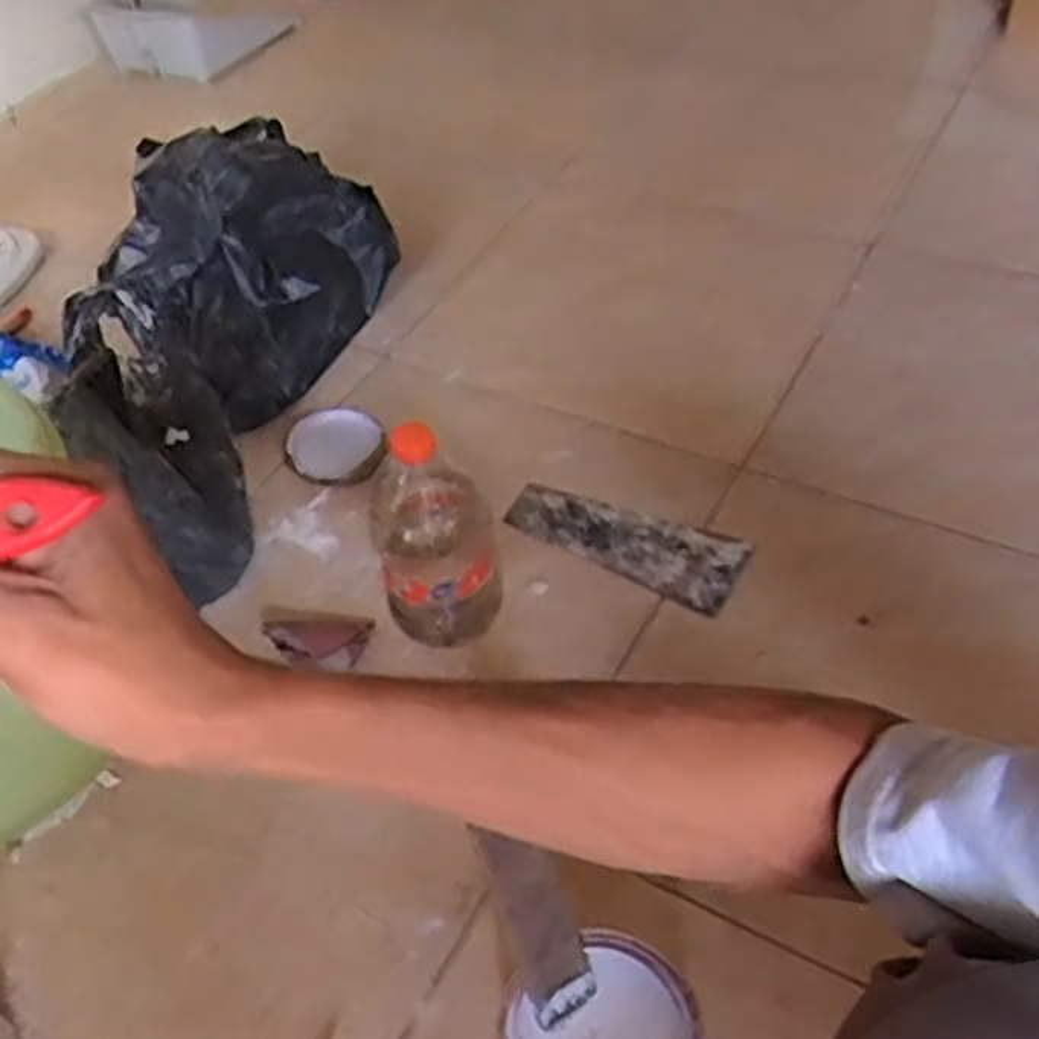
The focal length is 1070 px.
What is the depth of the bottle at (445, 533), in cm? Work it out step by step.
Edge pixels: (405, 421), (460, 644)
Physical size ≈ 17.5 cm
Size in the image = sqrt((460 - 405)^2 + (644 - 421)^2) = 230 px
Distance from the camera = focal length * physical size / size in the image = 1070 * 17.5 / 230 = 81.4 cm
